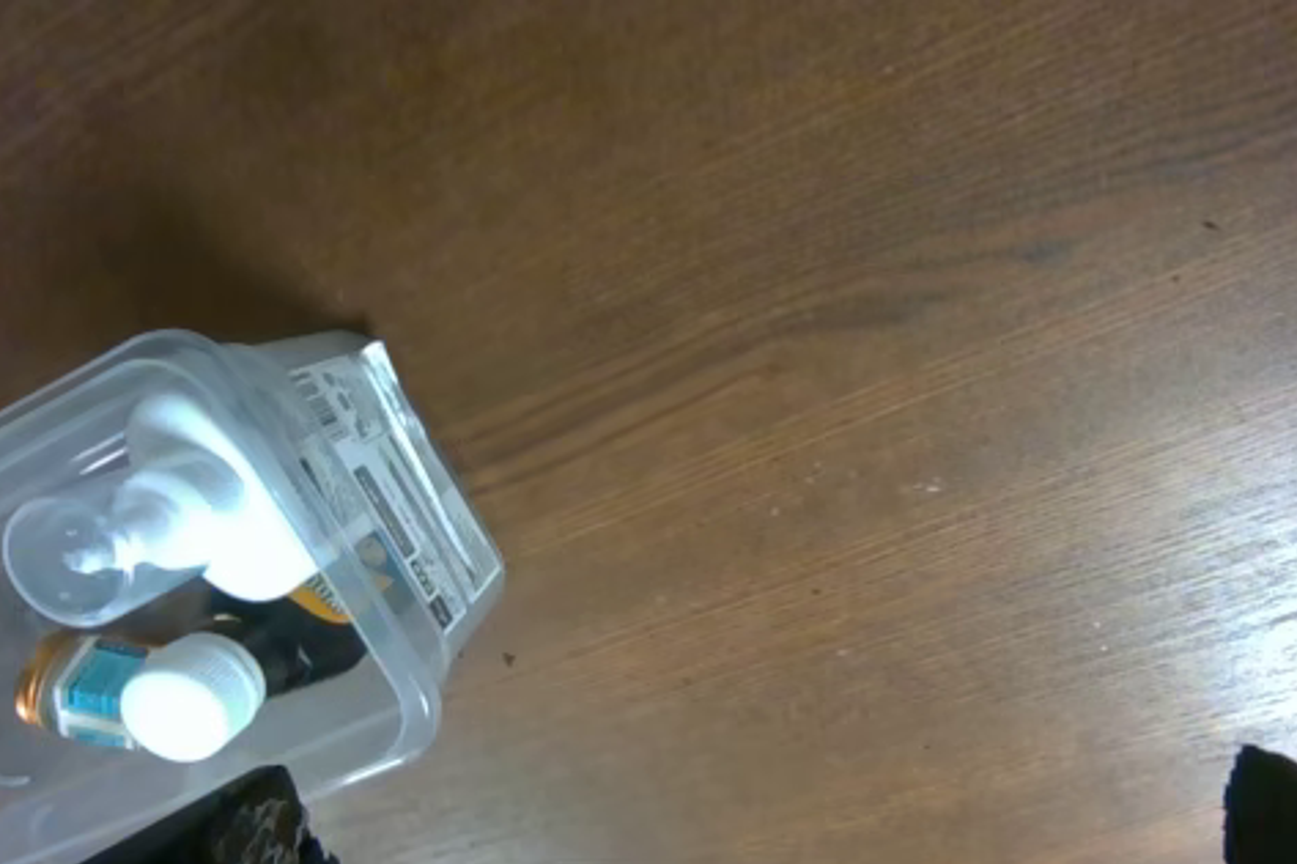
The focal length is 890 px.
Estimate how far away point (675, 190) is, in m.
0.29
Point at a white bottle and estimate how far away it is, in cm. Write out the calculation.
Position in the image: (108, 544)
Endpoints: (69, 625), (251, 467)
Size in pixels = √((251 - 69)² + (625 - 467)²) = 241 px
True size ≈ 5.4 cm
Distance from the camera = focal length · true size / size in pixels = 890 · 5.4 / 241 = 19.9 cm
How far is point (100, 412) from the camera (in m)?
0.23
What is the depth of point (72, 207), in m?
0.32
